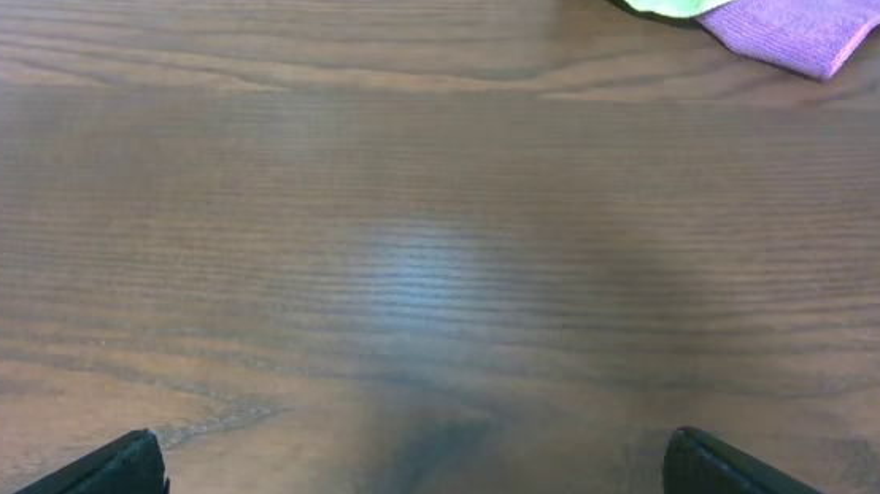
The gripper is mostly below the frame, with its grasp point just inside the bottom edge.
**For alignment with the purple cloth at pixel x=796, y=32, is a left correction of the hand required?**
No.

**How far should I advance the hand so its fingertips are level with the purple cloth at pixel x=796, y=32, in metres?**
Approx. 0.234 metres.

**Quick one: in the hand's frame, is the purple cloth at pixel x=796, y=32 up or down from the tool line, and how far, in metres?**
Up: 0.079 metres.

